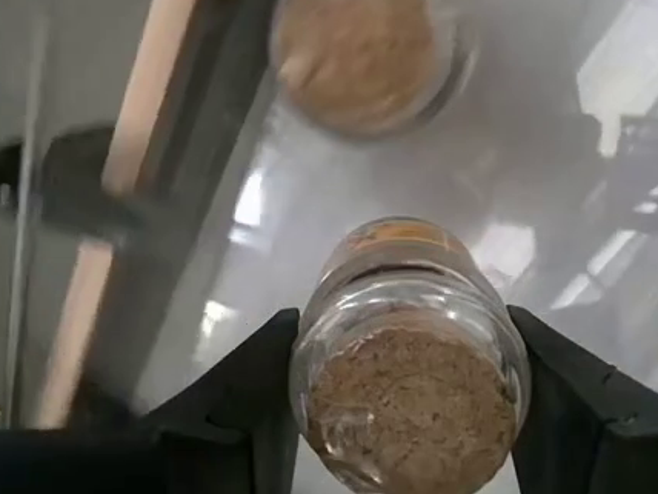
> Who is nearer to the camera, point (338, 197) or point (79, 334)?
Point (338, 197) is nearer.
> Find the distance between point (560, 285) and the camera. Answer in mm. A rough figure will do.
Depth: 156 mm.
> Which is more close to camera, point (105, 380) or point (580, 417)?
Point (580, 417) is nearer.
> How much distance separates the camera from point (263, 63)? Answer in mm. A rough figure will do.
Looks like 163 mm.
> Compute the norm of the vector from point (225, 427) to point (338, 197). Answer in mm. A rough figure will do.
Straight line: 119 mm.
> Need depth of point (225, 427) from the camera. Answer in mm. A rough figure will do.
Close to 59 mm.
